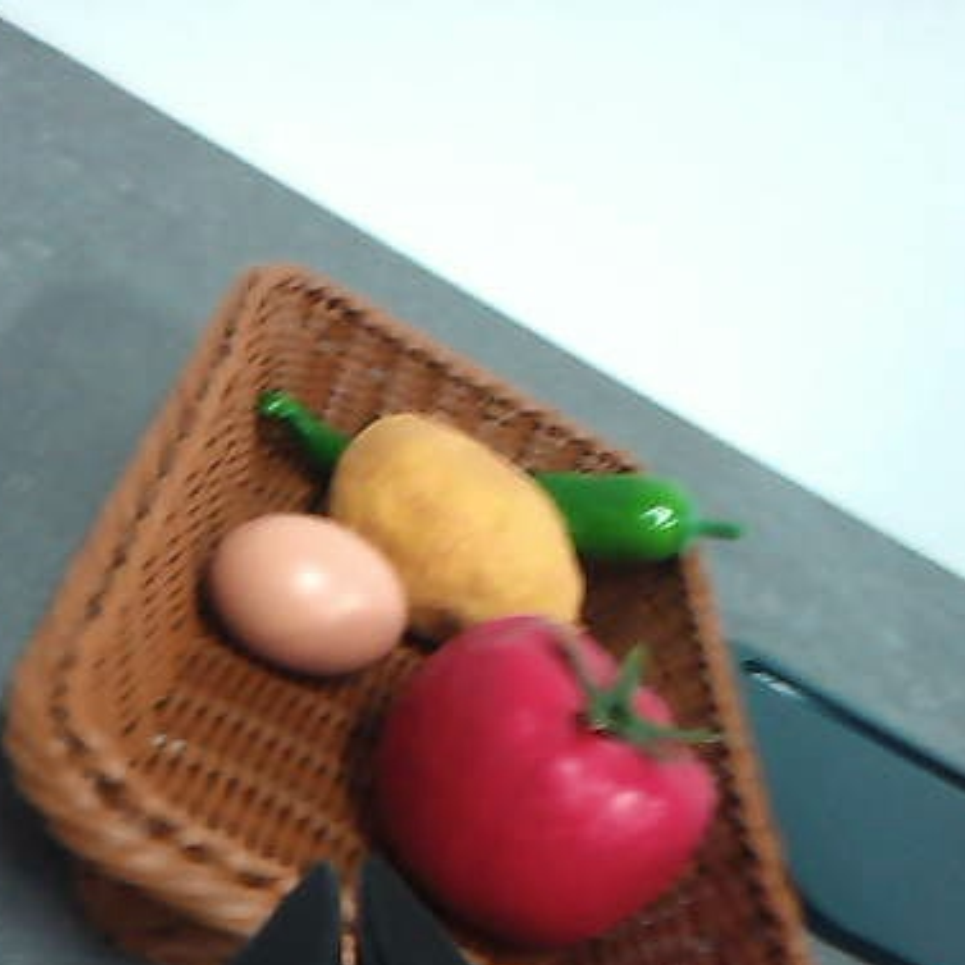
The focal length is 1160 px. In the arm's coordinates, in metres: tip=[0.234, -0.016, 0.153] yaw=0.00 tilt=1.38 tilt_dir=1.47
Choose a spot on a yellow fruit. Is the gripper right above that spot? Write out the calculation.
Yellow fruit: pixel (474, 538)
Spot straight below the gripper: below the image
Error right in the image ≈ 0.070 m
Error up in the image ≈ 0.223 m
Image right, in the arm's axes = (cos(yaw), sin(yaw)) = (cos(0.00), sin(0.00)) = (1.000, 0.000)
Image up, in the arm's axes = (-sin(yaw), cos(yaw)) = (0.000, 1.000)
Move = error right · image right + error up · image up = 0.070 · (1.000, 0.000) + 0.223 · (0.000, 1.000) = (0.070, 0.223) m
New position = tip + move = (0.234, -0.016) + (0.070, 0.223) = (0.304, 0.207) m
Length of the move = √(0.070² + 0.223²) = 0.234 m
Lined up (within 0.02 m)? 0.234 ≥ 0.02, so no
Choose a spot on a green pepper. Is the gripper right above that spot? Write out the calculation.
Green pepper: pixel (633, 518)
Spot straight below the gripper: below the image
Error right in the image ≈ 0.136 m
Error up in the image ≈ 0.278 m
Image right, in the arm's axes = (cos(yaw), sin(yaw)) = (cos(0.00), sin(0.00)) = (1.000, 0.000)
Image up, in the arm's axes = (-sin(yaw), cos(yaw)) = (0.000, 1.000)
Move = error right · image right + error up · image up = 0.136 · (1.000, 0.000) + 0.278 · (0.000, 1.000) = (0.136, 0.278) m
New position = tip + move = (0.234, -0.016) + (0.136, 0.278) = (0.370, 0.262) m
Length of the move = √(0.136² + 0.278²) = 0.309 m
Lined up (within 0.02 m)? 0.309 ≥ 0.02, so no
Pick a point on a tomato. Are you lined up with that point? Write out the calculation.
Tomato: pixel (543, 794)
Spot straight below the gripper: below the image
Error right in the image ≈ 0.078 m
Error up in the image ≈ 0.113 m
Image right, in the arm's axes = (cos(yaw), sin(yaw)) = (cos(0.00), sin(0.00)) = (1.000, 0.000)
Image up, in the arm's axes = (-sin(yaw), cos(yaw)) = (0.000, 1.000)
Move = error right · image right + error up · image up = 0.078 · (1.000, 0.000) + 0.113 · (0.000, 1.000) = (0.078, 0.113) m
New position = tip + move = (0.234, -0.016) + (0.078, 0.113) = (0.312, 0.097) m
Length of the move = √(0.078² + 0.113²) = 0.137 m
Lined up (within 0.02 m)? 0.137 ≥ 0.02, so no
